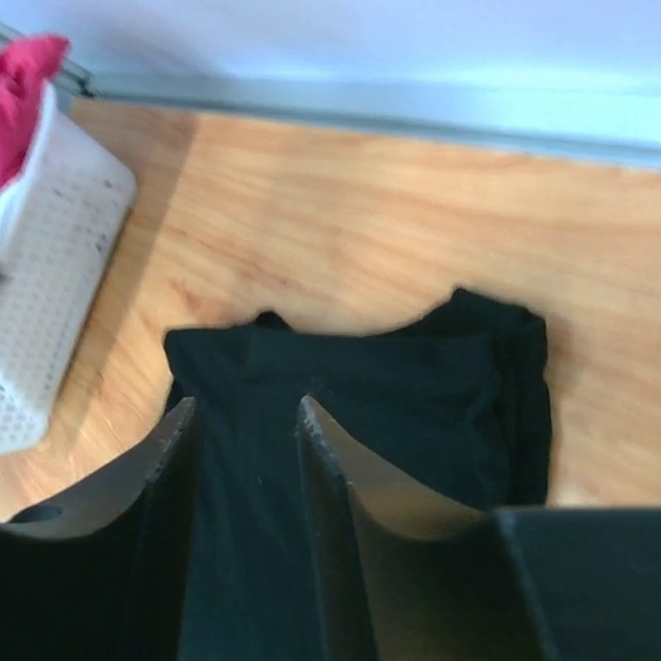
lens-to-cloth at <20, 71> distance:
415 mm
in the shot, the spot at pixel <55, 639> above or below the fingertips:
below
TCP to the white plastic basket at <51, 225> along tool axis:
261 mm
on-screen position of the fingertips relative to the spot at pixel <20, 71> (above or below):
below
